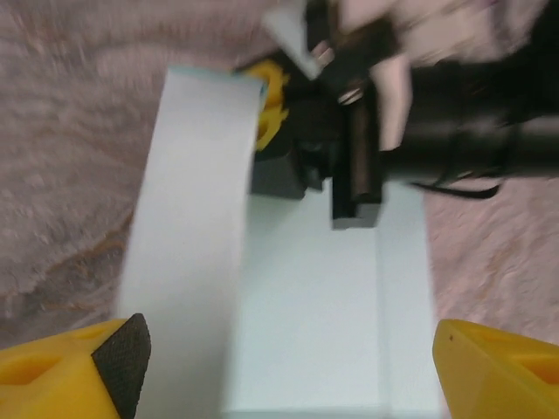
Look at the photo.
Please report the distance between the lens and the surface at column 278, row 236. (in m) Digits only. 0.238
Is the distance from the camera to the surface at column 529, row 163 smaller than the distance from the camera to the narrower creased strip near column 403, row 305? Yes
What's the camera depth reading for the surface at column 139, row 369, in m? Digits only. 0.089
Can you tell how far the surface at column 513, row 87 is from the camera, in m? Digits only. 0.139
What is the distance between the camera and the surface at column 441, row 248, in m? Digits only. 0.270
Find the depth of the surface at column 75, row 115. (in m) Digits only. 0.229
